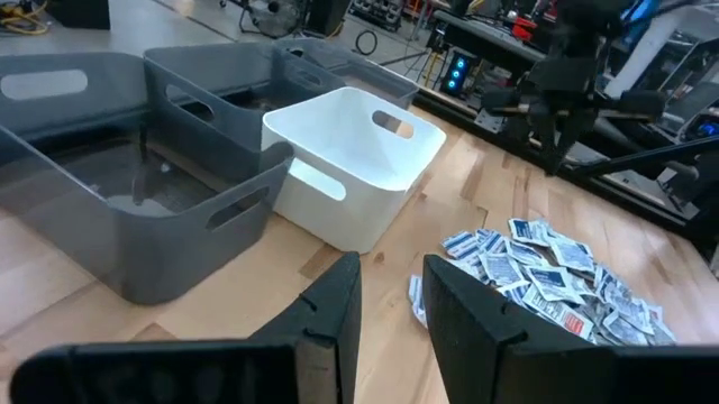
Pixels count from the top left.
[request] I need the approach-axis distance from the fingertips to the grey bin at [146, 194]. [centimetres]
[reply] approximately 22 centimetres
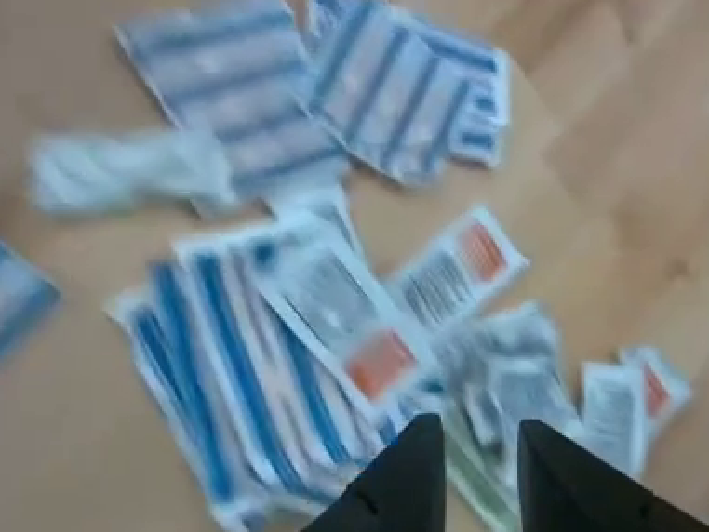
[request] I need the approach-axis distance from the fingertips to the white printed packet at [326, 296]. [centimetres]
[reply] approximately 10 centimetres
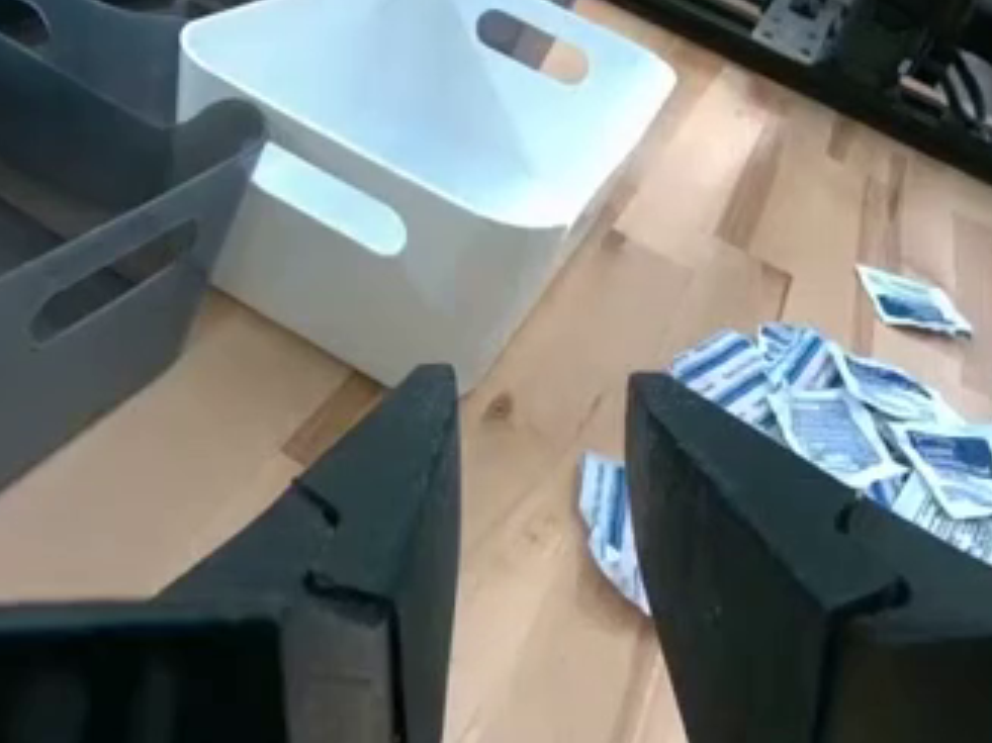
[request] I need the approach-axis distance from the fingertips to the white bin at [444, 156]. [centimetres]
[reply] approximately 36 centimetres
